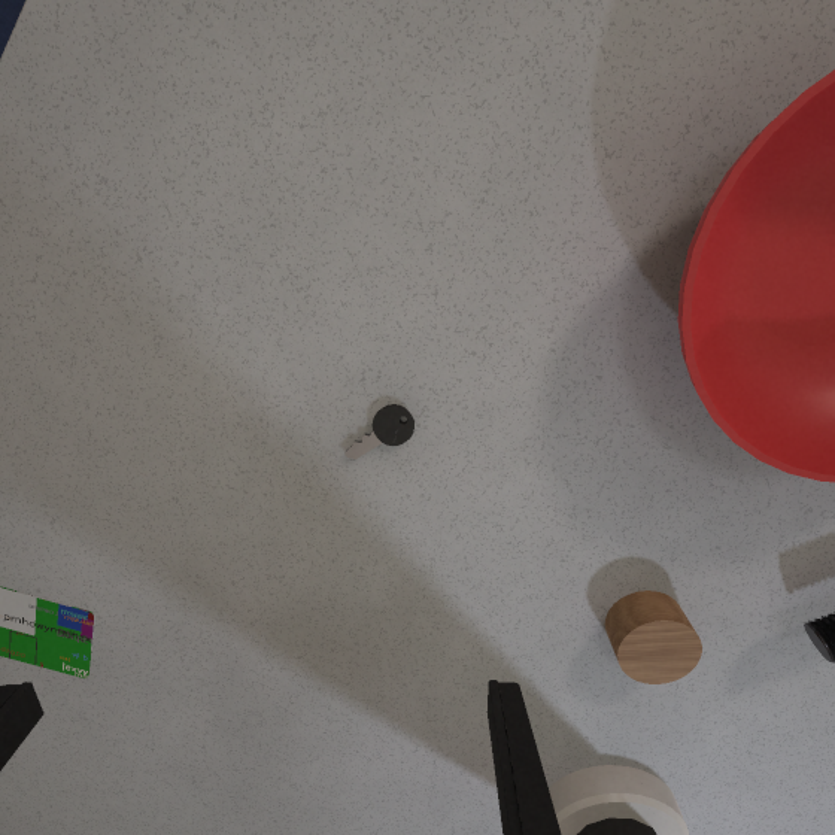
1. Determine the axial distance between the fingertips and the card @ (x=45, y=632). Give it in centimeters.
Roughly 15.2 cm.
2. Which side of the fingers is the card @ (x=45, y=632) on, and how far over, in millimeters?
Roughly 190 mm to the left.
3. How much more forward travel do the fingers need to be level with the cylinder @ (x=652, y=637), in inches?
4.6 in.
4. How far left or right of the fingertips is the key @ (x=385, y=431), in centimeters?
About 1.8 cm to the right, I think.
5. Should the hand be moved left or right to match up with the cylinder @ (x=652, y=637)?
Going by the photo, right.
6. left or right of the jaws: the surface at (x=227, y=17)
Looks like left.
